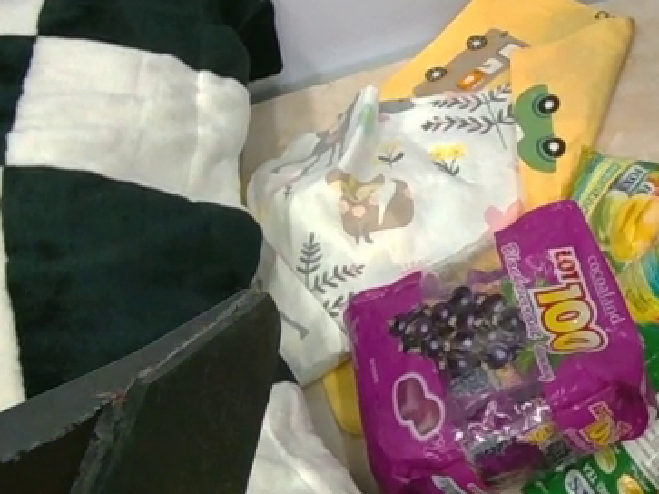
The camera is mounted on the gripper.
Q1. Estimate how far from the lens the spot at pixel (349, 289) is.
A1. About 53.2 cm.

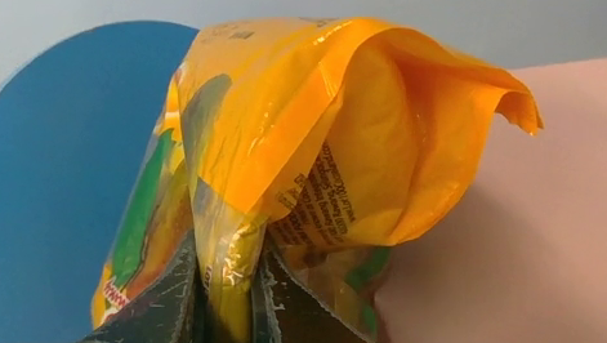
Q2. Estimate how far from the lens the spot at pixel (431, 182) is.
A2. About 14.0 cm.

